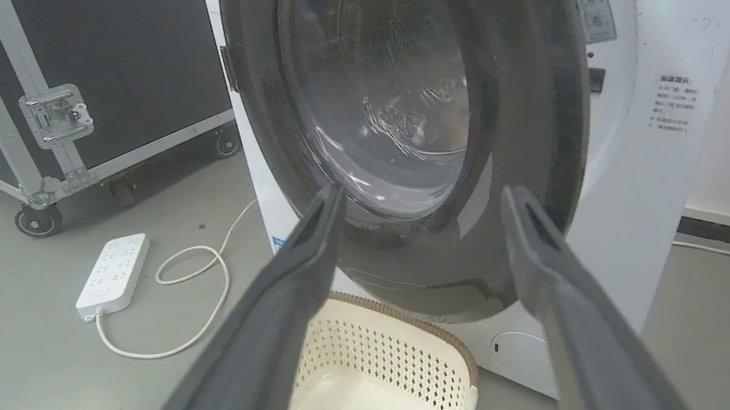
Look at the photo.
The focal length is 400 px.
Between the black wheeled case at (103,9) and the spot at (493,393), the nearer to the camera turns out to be the spot at (493,393).
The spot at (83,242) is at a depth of one thousand one hundred twenty-one millimetres.
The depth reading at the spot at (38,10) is eight hundred eighty millimetres.
